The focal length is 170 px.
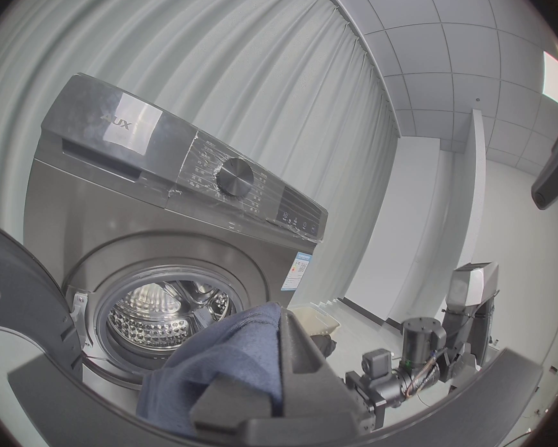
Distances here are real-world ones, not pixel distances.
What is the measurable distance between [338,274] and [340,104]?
5.895 ft

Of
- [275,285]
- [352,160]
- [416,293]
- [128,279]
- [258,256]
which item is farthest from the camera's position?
[416,293]

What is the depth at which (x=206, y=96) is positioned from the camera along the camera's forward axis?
610 millimetres

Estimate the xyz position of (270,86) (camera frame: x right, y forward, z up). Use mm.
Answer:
(-44, 791, 789)

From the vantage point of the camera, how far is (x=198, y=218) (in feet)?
0.784

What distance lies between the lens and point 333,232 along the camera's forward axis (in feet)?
5.157

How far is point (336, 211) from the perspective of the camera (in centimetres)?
150.7

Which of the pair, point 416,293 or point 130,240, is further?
point 416,293

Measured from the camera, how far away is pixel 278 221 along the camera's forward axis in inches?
13.10

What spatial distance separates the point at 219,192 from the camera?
0.242 meters

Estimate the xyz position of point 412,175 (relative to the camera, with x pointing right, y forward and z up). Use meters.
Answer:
(2.079, 2.136, 0.726)

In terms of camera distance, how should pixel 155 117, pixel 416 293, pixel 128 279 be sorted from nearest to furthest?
pixel 155 117, pixel 128 279, pixel 416 293

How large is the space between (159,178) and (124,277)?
165 mm

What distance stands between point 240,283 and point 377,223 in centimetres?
253.5

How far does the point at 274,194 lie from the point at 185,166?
0.168m

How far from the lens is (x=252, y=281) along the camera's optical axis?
0.355 meters

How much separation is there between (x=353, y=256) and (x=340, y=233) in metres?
0.629

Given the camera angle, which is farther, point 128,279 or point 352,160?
point 352,160

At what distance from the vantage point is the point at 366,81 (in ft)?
4.565

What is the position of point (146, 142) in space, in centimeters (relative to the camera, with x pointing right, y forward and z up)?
(-16.8, 16.2, 10.3)

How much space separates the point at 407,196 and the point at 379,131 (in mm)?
1062

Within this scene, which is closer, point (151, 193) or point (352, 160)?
point (151, 193)

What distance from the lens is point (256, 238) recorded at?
319 mm
